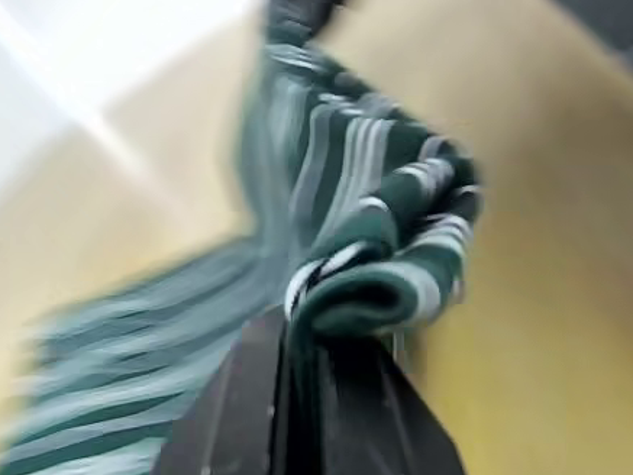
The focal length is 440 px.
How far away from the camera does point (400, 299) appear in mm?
69

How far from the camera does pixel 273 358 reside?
0.226ft

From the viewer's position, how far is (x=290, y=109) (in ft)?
0.521

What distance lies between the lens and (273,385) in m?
0.065

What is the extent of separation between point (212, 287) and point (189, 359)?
0.046 metres

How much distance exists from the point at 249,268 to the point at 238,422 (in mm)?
183

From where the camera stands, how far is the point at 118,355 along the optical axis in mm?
244

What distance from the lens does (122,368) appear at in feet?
0.768

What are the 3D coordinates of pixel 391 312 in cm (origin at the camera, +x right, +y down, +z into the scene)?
(1.2, 1.2, 6.9)

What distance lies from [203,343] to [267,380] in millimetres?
165

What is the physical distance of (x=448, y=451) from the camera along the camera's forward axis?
0.059 m

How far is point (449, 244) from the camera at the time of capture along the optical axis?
3.22 inches

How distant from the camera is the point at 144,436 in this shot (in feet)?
0.630

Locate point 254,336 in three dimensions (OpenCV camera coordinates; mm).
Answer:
(-11, 17, 74)

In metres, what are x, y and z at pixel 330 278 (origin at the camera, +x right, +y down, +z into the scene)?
(0.002, 0.007, 0.072)
